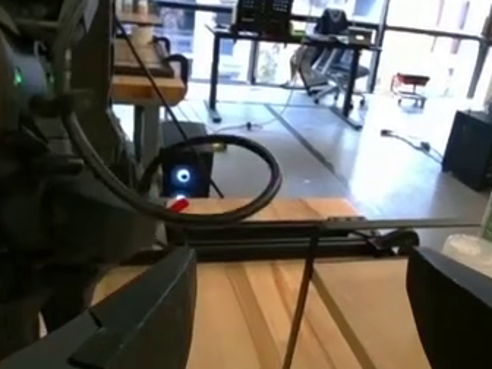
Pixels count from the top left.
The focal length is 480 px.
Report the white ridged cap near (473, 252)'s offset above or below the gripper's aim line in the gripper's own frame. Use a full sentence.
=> The up/down offset of the white ridged cap near (473, 252) from the tool axis, in the tool frame, is 2.6 in down.
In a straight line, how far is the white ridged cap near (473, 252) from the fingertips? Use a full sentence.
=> Distance from the claw tips to the white ridged cap near (473, 252) is estimated at 7.1 in.
